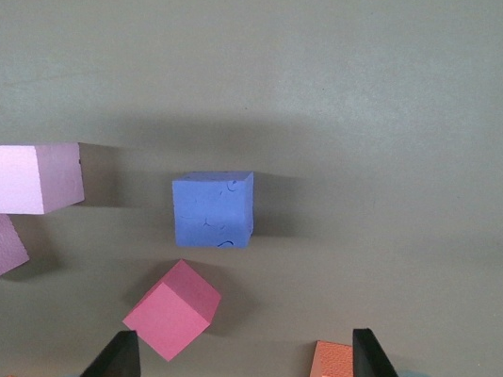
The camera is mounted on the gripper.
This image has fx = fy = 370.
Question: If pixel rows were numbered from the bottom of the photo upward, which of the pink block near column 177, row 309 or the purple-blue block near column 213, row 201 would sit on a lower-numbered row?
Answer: the pink block

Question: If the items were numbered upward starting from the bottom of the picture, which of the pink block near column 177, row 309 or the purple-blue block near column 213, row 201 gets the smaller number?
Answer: the pink block

